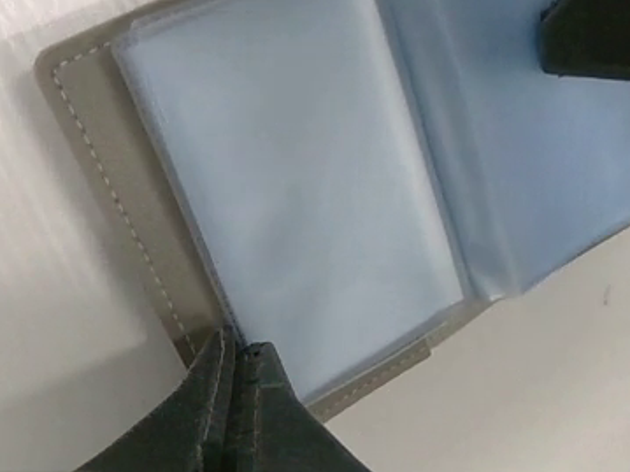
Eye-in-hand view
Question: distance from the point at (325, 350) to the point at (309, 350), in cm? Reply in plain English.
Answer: About 0.4 centimetres, straight-line.

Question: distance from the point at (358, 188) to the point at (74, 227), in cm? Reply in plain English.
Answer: About 6.3 centimetres, straight-line.

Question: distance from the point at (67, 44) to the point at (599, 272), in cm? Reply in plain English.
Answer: About 15.9 centimetres, straight-line.

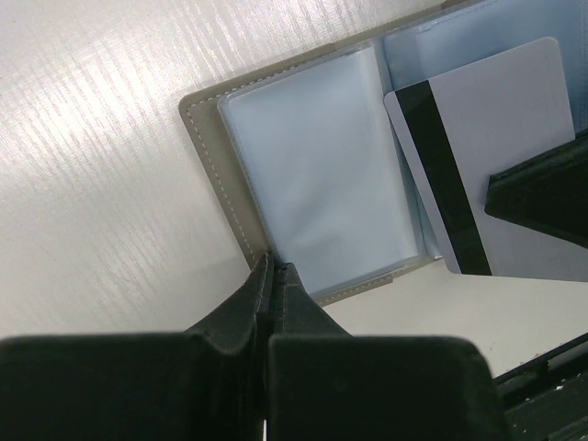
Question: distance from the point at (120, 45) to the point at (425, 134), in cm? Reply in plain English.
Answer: About 10.9 centimetres, straight-line.

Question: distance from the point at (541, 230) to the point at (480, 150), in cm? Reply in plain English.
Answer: About 3.3 centimetres, straight-line.

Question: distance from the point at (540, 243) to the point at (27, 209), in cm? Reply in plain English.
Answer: About 18.8 centimetres, straight-line.

